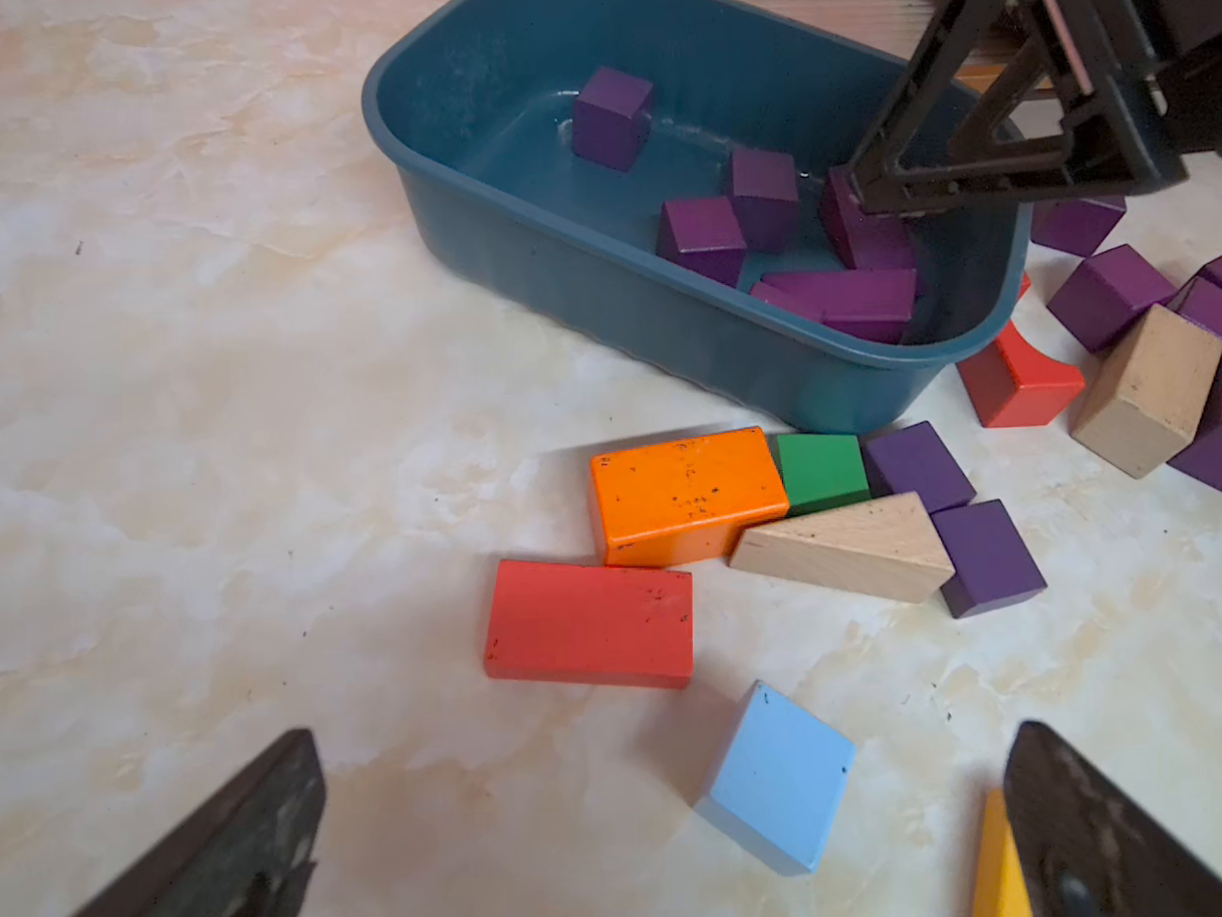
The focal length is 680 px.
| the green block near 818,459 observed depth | 24 cm |
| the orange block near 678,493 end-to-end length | 6 cm |
